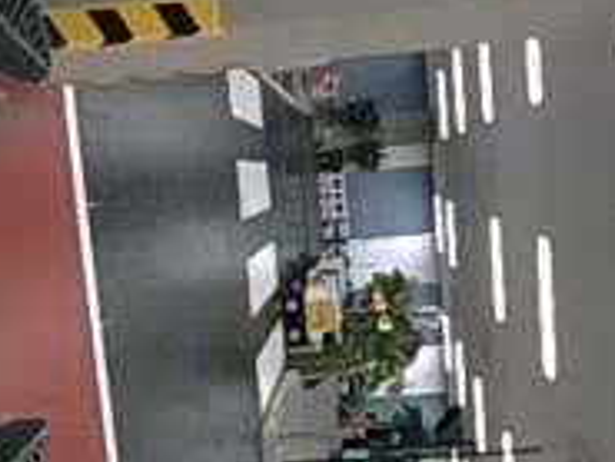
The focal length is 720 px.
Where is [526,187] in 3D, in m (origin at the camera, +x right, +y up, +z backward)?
(2.128, 0.418, -6.928)

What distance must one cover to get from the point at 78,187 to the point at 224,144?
3191 mm

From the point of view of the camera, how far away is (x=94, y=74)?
8.559 feet

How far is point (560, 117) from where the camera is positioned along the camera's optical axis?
555.8 cm

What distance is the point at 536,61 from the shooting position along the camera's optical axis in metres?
6.160

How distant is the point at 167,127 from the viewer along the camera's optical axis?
4473 millimetres

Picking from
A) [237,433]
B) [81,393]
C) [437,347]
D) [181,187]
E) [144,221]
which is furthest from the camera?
[437,347]

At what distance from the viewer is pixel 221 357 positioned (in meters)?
5.337

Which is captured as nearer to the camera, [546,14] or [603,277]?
[546,14]

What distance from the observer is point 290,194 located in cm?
1028.7

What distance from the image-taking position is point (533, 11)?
7.117 ft

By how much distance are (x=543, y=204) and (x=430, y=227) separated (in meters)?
6.197

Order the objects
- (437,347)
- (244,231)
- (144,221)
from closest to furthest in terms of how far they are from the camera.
1. (144,221)
2. (244,231)
3. (437,347)

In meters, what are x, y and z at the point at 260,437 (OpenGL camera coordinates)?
(-0.418, -1.867, -6.483)

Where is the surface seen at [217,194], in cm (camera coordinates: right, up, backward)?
(-69.5, 28.3, -565.6)

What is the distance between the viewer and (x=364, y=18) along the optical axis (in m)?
2.057

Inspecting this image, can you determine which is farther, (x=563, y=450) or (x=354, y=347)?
(x=354, y=347)

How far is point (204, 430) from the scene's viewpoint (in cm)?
464.2

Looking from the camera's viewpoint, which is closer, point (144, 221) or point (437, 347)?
point (144, 221)

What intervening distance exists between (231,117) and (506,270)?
356.0cm

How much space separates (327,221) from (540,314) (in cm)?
677.8

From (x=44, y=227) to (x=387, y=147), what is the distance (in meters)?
10.499

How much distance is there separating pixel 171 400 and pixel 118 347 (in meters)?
0.844
